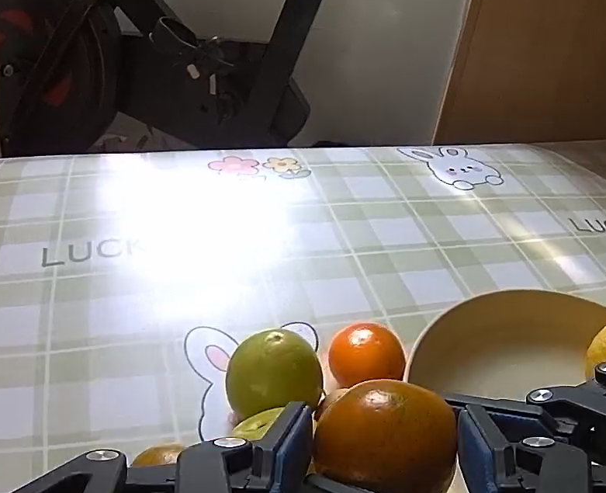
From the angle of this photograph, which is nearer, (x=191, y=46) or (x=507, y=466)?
(x=507, y=466)

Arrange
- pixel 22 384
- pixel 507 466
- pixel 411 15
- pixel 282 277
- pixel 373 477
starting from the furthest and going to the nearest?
pixel 411 15 → pixel 282 277 → pixel 22 384 → pixel 373 477 → pixel 507 466

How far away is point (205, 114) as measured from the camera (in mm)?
1119

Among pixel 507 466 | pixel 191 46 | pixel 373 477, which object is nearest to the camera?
pixel 507 466

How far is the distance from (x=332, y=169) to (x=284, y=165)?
0.04 metres

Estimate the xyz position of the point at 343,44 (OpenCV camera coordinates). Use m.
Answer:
(0.086, -0.476, 1.317)

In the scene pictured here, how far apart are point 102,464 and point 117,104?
1.17 m

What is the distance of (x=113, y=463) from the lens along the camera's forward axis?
3.70 inches

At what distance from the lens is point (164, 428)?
0.26 meters

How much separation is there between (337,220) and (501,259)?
0.12 m

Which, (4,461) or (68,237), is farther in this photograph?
(68,237)

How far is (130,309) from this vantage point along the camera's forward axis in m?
0.32

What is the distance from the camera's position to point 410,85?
4.431 feet

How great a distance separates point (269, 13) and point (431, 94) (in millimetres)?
429

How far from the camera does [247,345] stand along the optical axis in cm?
25.4

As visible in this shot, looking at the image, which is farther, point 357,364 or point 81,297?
point 81,297

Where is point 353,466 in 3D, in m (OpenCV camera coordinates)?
(0.012, 0.056, 0.142)

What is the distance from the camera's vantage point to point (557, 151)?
58.1 centimetres

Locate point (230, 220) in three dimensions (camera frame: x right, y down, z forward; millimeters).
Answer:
(-50, -18, 399)

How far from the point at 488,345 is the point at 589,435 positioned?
0.553ft

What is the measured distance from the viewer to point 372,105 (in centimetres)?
140.1

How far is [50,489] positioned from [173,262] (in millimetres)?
277

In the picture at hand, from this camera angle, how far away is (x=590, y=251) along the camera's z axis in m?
0.42
